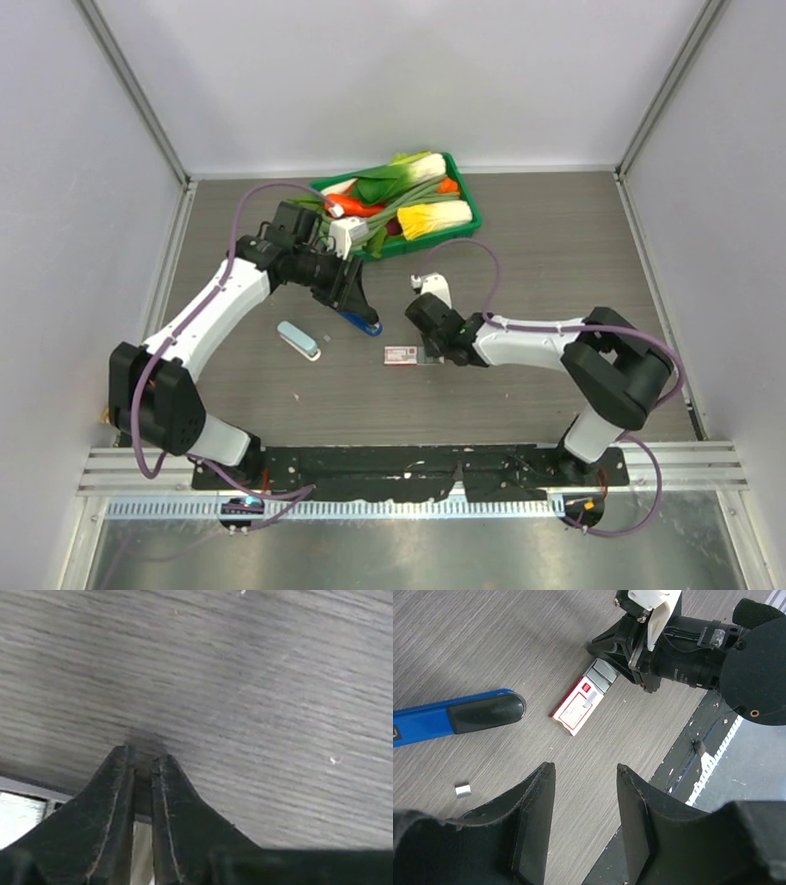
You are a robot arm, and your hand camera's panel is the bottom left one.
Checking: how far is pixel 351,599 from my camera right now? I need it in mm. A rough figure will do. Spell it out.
one hundred forty-eight millimetres
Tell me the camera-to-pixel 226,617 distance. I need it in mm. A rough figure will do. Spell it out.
one hundred forty-five millimetres
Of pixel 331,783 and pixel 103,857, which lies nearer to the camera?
pixel 103,857
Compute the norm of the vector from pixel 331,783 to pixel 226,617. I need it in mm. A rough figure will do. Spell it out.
fifty-six millimetres
